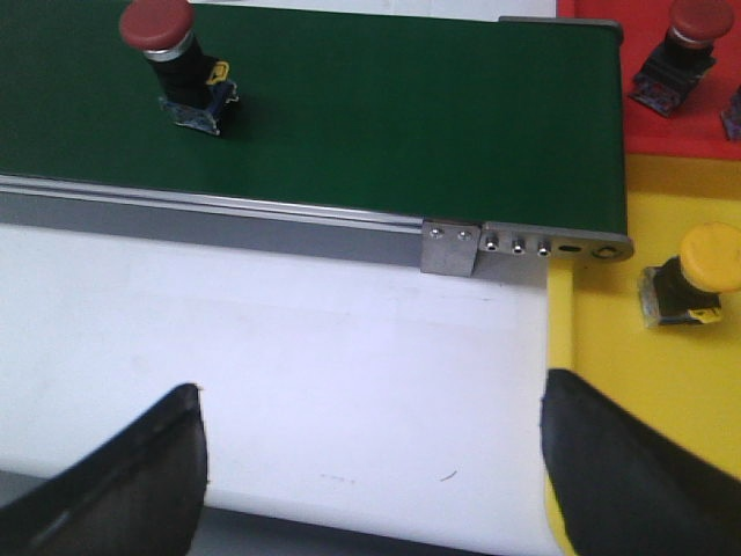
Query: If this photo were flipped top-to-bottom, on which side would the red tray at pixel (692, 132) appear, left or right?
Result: Right.
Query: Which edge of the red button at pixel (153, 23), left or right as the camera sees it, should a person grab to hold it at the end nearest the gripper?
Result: Right.
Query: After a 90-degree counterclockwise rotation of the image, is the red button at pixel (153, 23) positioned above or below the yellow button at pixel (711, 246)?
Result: Below.
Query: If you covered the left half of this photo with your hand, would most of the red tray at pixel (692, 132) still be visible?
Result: Yes.
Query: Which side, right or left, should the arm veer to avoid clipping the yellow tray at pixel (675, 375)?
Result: Left.
